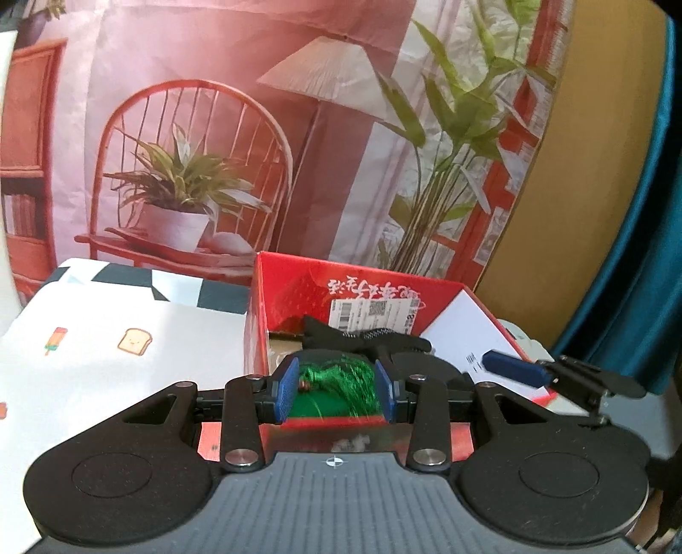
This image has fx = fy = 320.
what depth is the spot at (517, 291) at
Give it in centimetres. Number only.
70.3
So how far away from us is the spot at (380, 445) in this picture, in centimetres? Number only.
20.3
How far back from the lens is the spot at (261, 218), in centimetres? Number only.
57.9
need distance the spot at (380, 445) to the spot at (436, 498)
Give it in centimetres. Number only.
17.5
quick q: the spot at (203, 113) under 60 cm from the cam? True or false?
true
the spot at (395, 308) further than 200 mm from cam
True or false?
true
